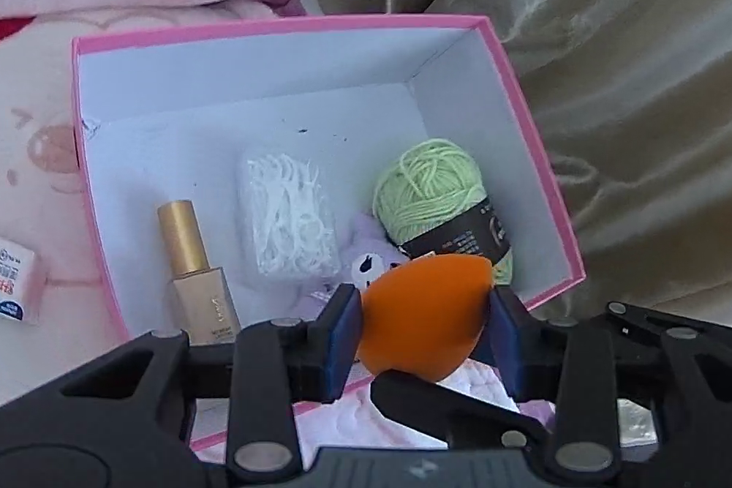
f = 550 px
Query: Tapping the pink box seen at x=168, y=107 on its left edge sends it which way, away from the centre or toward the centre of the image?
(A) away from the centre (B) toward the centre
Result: (B)
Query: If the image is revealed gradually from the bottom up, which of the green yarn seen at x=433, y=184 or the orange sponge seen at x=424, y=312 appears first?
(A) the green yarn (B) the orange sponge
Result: (B)
